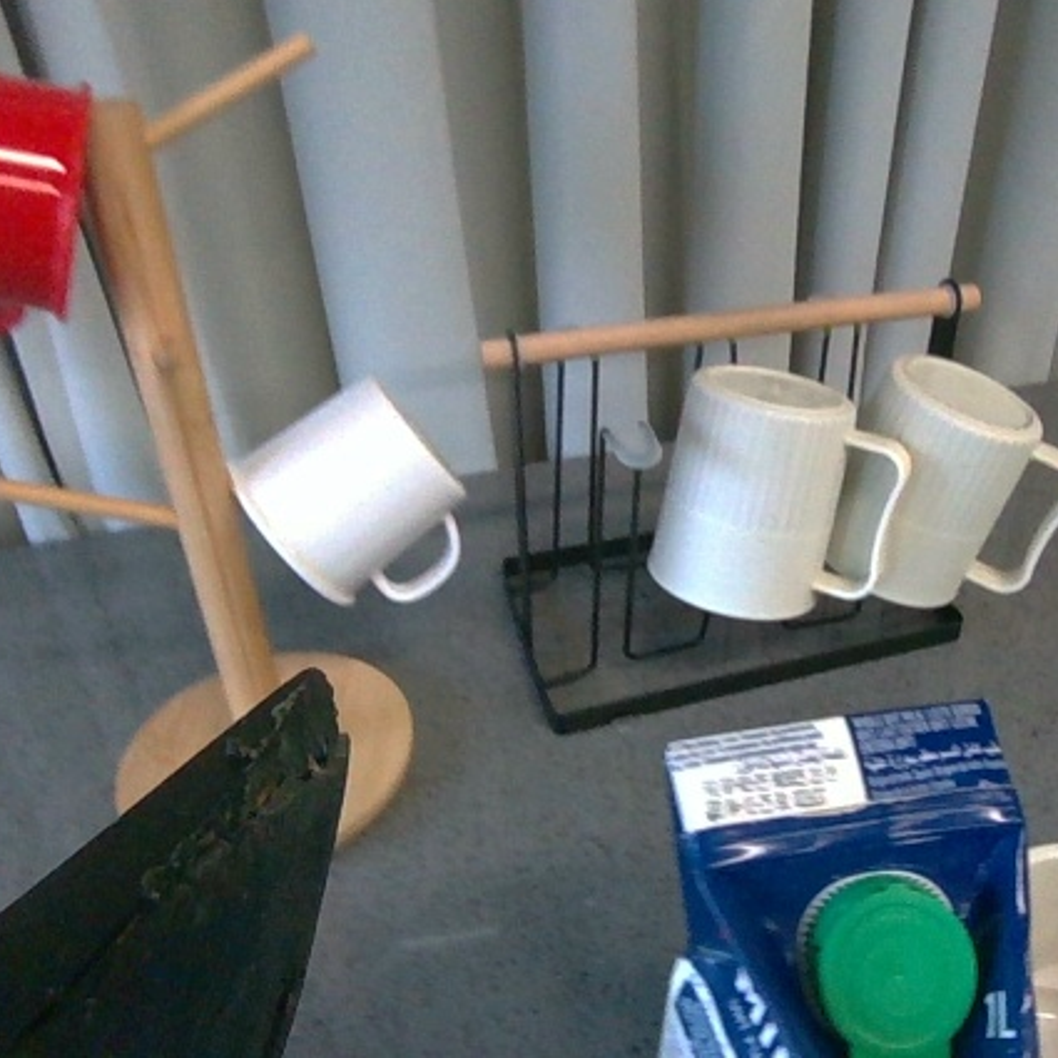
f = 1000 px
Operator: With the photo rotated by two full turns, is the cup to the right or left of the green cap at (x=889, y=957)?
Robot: left
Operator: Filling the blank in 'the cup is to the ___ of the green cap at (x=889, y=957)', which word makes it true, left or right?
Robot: left
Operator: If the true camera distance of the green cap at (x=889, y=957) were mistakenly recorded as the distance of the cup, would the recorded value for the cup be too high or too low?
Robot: too low
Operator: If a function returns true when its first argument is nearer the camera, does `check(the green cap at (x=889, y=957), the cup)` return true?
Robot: yes
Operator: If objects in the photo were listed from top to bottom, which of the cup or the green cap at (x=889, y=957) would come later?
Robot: the green cap
